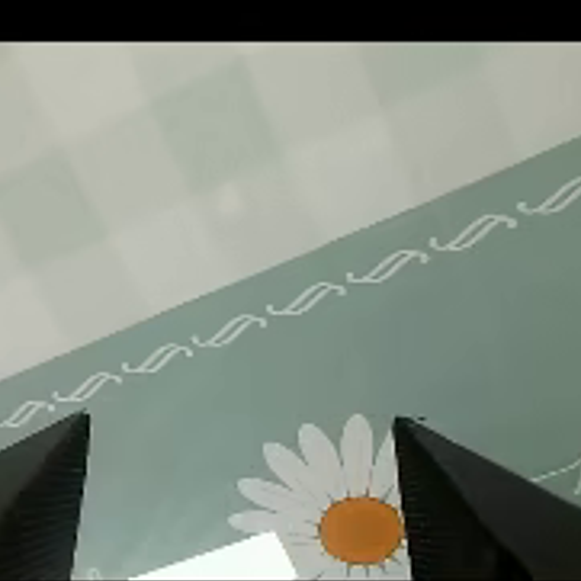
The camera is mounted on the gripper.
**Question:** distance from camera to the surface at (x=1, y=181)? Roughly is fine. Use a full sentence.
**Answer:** Looking through the camera, the surface at (x=1, y=181) is about 31 cm away.

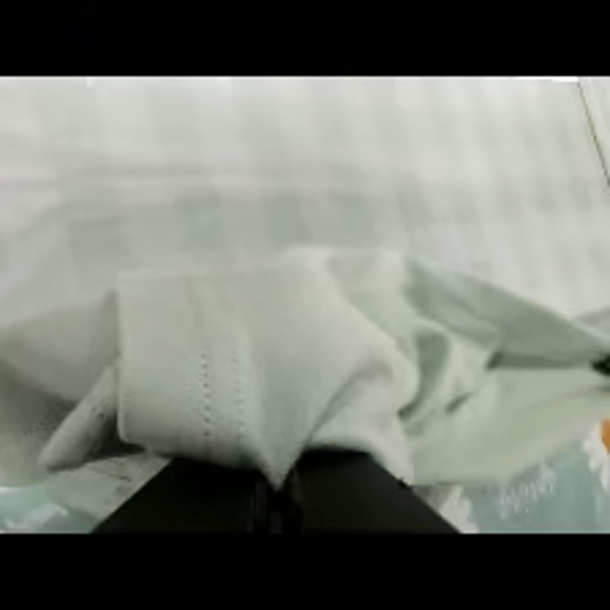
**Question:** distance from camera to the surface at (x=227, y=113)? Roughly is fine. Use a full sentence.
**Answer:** Looking through the camera, the surface at (x=227, y=113) is about 51 cm away.

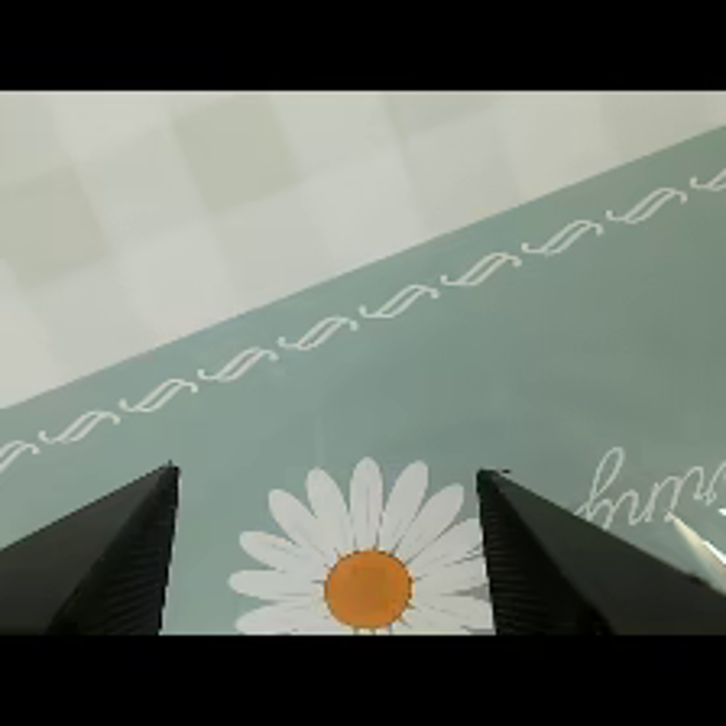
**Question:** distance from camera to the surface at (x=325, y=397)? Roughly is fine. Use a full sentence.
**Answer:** Looking through the camera, the surface at (x=325, y=397) is about 33 cm away.

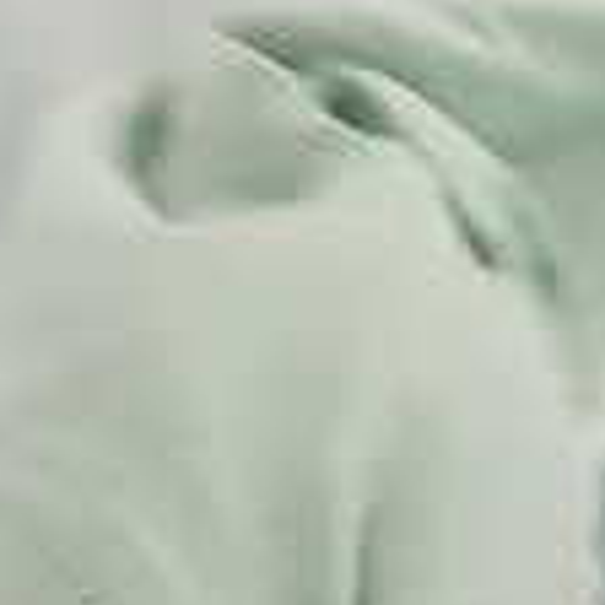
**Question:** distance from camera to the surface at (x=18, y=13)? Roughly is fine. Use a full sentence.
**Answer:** Looking through the camera, the surface at (x=18, y=13) is about 47 cm away.

